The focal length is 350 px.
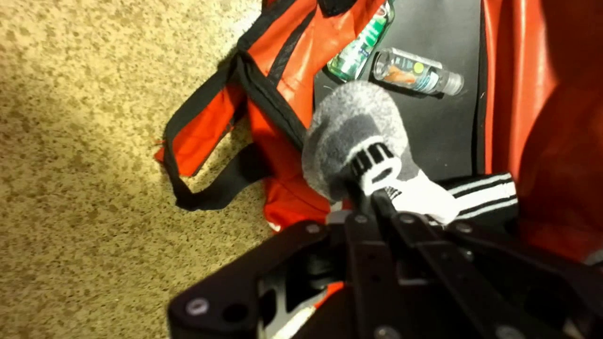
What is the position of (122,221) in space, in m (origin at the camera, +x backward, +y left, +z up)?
(-0.344, 0.180, -0.051)

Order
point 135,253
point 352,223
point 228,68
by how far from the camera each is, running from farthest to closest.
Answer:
1. point 135,253
2. point 228,68
3. point 352,223

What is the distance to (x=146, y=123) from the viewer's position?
33.5cm

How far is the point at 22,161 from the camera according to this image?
313 mm

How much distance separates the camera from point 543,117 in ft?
1.318

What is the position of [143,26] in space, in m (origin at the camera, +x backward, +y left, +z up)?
(-0.320, 0.148, 0.133)

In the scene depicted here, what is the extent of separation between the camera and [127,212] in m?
0.344

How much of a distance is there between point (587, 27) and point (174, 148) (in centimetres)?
43.6

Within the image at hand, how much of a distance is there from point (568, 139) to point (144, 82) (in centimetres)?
44.2

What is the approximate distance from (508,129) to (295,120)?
11.38 inches

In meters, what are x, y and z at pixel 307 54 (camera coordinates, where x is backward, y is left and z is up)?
(-0.323, -0.004, 0.108)

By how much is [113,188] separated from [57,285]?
4.34 inches

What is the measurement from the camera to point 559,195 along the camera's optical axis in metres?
0.383

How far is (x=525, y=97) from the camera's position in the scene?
1.326 feet

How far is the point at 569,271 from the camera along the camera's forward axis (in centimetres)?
9.8

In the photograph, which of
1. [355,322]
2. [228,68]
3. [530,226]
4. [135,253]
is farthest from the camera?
[530,226]

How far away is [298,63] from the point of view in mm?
320

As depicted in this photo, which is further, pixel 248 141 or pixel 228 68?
pixel 248 141

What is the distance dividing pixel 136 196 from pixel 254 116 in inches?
6.02

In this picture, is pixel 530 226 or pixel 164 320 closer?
pixel 164 320

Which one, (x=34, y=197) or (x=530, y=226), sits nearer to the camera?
(x=34, y=197)

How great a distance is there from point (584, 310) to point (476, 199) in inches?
11.51

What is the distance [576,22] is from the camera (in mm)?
365
